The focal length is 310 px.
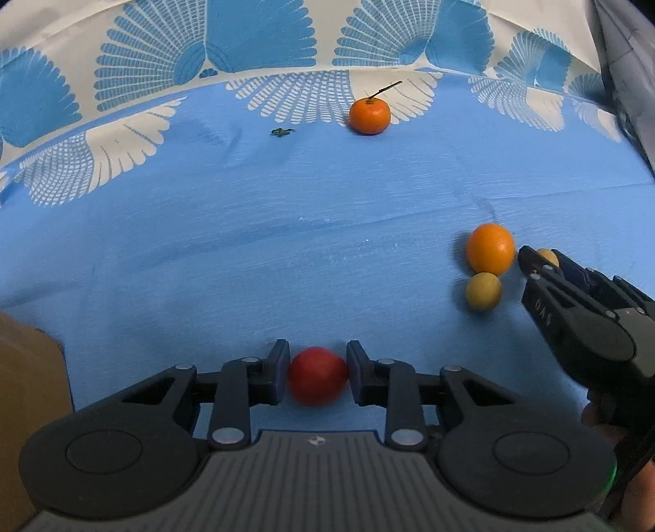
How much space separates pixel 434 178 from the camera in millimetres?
238

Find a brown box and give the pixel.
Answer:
(29, 409)

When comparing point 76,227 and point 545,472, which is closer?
point 545,472

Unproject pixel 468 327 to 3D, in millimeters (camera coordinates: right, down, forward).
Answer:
(97, 35, 179)

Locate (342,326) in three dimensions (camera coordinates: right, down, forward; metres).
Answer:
(0.013, 0.031, 0.178)

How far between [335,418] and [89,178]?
303 millimetres

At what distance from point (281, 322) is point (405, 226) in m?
0.111

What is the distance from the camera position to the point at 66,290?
0.588 ft

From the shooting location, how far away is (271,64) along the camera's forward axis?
0.983 feet

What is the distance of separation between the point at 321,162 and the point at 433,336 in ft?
0.523

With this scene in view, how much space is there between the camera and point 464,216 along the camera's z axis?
22.1cm

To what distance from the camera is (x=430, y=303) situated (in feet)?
0.610

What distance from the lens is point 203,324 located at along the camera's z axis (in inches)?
6.87

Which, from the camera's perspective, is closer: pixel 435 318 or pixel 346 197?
pixel 435 318

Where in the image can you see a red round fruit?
[317,381]

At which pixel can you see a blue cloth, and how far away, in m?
(246,246), 0.200 m

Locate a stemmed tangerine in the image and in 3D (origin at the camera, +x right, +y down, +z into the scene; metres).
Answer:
[369, 115], at (0.045, -0.142, 0.243)

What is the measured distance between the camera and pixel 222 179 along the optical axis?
226 millimetres

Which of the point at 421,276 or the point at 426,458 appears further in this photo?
the point at 421,276

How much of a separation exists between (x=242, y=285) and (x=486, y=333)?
0.162 m

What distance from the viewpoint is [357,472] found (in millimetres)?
47
